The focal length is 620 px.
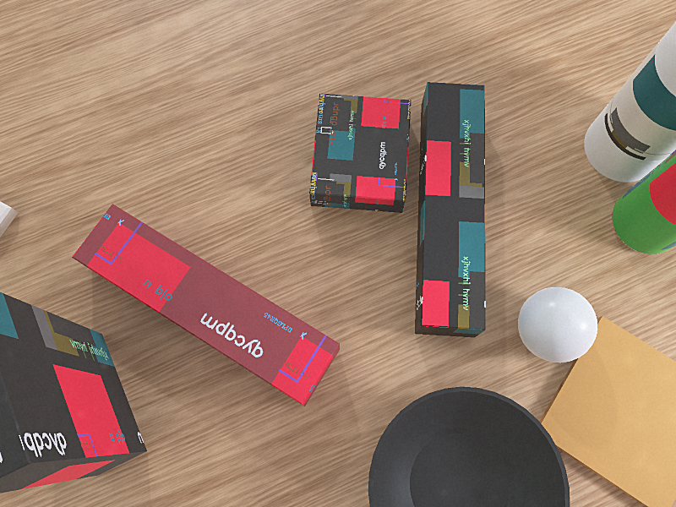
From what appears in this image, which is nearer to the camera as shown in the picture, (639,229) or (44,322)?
(44,322)

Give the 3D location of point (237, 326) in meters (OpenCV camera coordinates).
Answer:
(-0.067, 0.049, 0.416)

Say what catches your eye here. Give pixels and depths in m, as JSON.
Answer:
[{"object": "ball", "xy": [558, 324], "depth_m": 0.403}, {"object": "box", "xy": [361, 153], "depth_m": 0.462}]

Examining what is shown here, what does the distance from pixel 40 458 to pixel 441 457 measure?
0.256 meters

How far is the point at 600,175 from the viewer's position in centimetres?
48.6

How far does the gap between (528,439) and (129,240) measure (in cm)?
30.4

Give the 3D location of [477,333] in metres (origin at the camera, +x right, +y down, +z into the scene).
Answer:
(0.098, 0.056, 0.431)

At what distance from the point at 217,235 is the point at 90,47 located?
20.2cm

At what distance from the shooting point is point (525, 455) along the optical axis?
1.360 feet

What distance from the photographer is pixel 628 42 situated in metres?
0.520

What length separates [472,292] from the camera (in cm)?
42.3

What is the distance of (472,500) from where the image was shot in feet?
1.367

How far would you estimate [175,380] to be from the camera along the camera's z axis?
443mm

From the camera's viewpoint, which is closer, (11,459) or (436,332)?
(11,459)

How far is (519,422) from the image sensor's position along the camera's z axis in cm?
41.0

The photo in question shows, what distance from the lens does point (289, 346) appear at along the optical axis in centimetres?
41.2

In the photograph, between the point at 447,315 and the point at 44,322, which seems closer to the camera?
the point at 44,322

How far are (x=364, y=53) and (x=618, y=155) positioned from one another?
0.217 m
